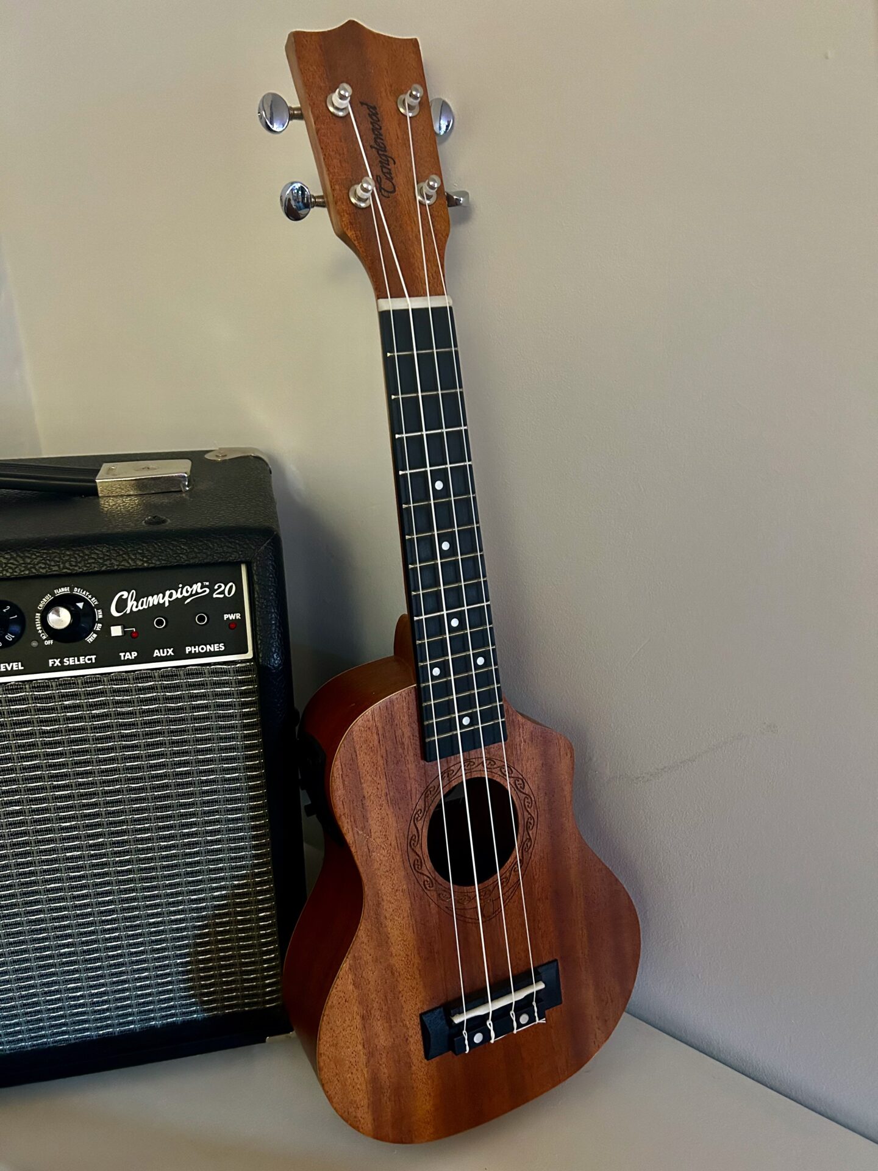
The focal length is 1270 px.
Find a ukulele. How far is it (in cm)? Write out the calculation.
Location: (432, 726)
Opposite edges: (366, 29), (465, 1128)
Size in pixels = √((465 - 366)² + (1128 - 29)²) = 1103 px
True size ≈ 53.8 cm
Depth = focal length · true size / size in pixels = 1270 · 53.8 / 1103 = 61.9 cm
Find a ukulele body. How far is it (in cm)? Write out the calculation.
Location: (411, 921)
Opposite edges: (404, 618), (467, 1128)
Size in pixels = √((467 - 404)² + (1128 - 618)²) = 514 px
True size ≈ 25.0 cm
Depth = focal length · true size / size in pixels = 1270 · 25.0 / 514 = 61.8 cm
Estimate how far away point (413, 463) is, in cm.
61.5
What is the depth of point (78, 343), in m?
0.82
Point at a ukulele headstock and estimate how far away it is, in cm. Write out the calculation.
Location: (372, 151)
Opposite edges: (333, 29), (414, 294)
Size in pixels = √((414 - 333)² + (294 - 29)²) = 277 px
True size ≈ 13.4 cm
Depth = focal length · true size / size in pixels = 1270 · 13.4 / 277 = 61.4 cm
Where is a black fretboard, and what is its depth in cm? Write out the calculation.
Location: (441, 534)
Opposite edges: (413, 309), (466, 748)
Size in pixels = √((466 - 413)² + (748 - 309)²) = 442 px
True size ≈ 21.6 cm
Depth = focal length · true size / size in pixels = 1270 · 21.6 / 442 = 62.1 cm
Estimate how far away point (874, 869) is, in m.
0.60
